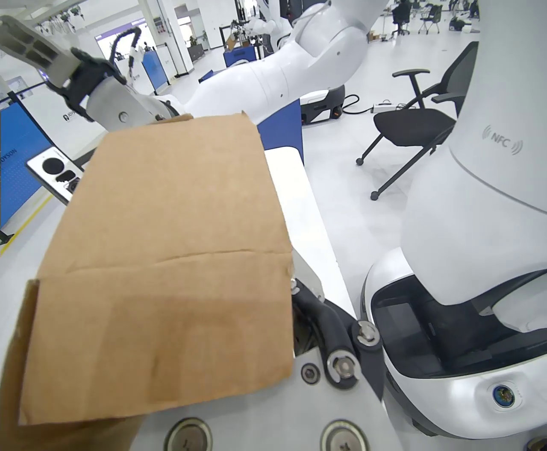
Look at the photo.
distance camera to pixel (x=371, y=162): 1.66 m
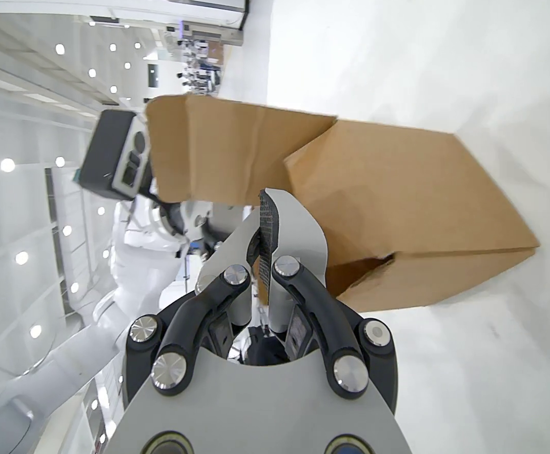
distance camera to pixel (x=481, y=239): 0.10 m
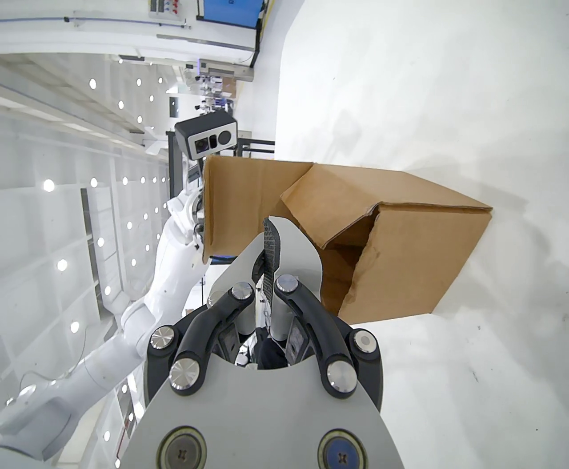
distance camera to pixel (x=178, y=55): 3.34 m
